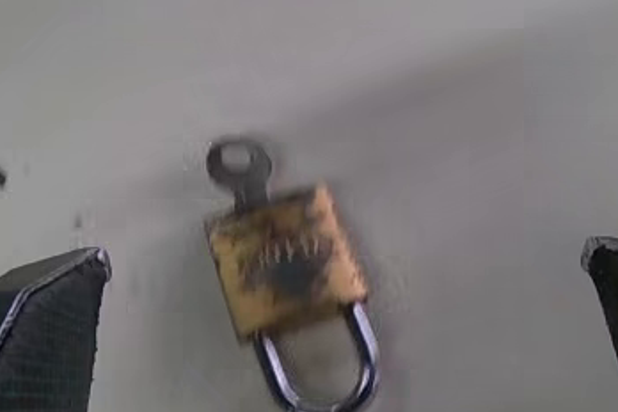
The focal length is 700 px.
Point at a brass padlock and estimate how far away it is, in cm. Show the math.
Location: (286, 263)
Edges: (226, 297), (354, 258)
Size in the image = sqrt((354 - 226)**2 + (297 - 258)**2) = 134 px
Physical size ~ 2.2 cm
Distance = focal length * physical size / size in the image = 700 * 2.2 / 134 = 11.5 cm
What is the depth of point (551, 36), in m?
0.132
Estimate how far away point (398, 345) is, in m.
0.109
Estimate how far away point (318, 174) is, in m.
0.123
